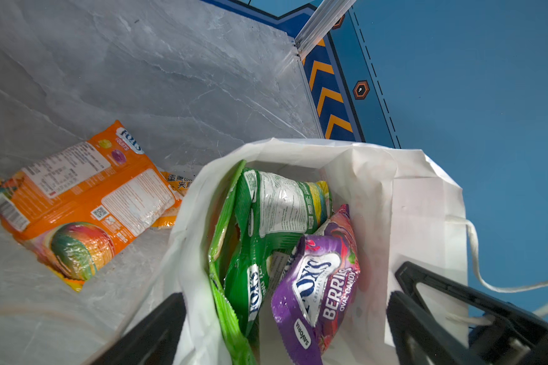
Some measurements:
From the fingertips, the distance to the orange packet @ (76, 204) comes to 26.1 cm.
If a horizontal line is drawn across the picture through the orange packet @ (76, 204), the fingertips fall below it.
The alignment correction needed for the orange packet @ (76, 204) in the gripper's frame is 22.2 cm left and 3.1 cm down.
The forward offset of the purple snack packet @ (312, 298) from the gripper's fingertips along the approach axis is 5.1 cm.
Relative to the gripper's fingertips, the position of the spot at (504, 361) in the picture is lower.
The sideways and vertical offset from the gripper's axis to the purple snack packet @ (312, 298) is 2.2 cm right and 6.5 cm down.
